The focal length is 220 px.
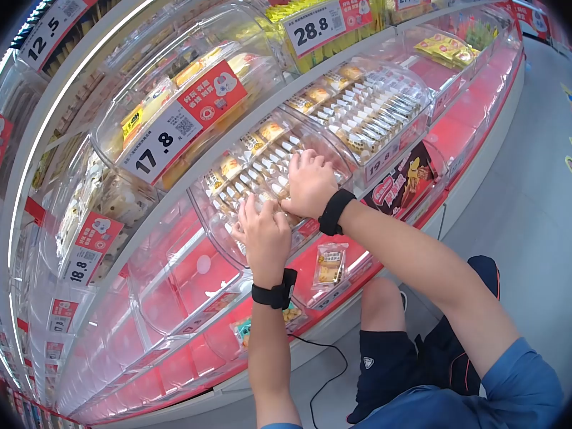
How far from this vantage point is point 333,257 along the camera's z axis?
0.564 m

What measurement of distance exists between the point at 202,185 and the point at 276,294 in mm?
301

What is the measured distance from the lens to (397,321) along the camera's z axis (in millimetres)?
411

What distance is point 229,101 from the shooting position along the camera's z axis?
9.27 inches

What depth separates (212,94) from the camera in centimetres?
21.6

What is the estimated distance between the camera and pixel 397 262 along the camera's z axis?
0.750ft

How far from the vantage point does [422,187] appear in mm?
488

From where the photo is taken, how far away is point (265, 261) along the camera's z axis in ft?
1.047

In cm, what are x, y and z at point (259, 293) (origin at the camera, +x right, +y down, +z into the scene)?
(-4.0, 11.7, 30.8)

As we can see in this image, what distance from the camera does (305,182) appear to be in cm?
32.8

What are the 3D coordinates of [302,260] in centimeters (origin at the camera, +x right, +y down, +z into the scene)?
(6.1, 17.0, 79.6)

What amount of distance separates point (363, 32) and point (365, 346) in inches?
24.88

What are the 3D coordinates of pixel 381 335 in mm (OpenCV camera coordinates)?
(218, 275, 409)

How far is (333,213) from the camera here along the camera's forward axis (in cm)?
27.2

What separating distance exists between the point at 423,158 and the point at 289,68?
0.388 metres
